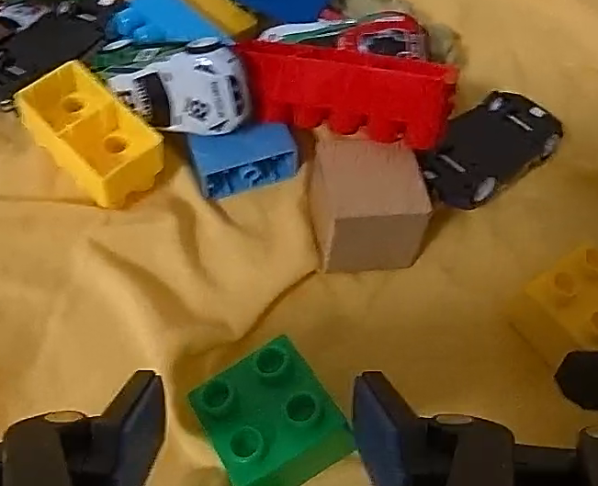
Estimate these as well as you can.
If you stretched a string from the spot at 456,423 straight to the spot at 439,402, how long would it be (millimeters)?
around 85 mm
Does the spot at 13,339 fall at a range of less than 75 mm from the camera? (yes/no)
no
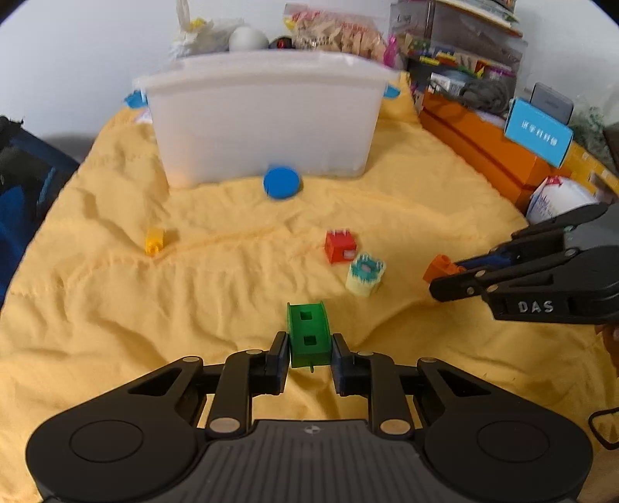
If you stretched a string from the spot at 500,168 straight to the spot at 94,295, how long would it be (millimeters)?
around 522 mm
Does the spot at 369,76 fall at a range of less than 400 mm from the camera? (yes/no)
yes
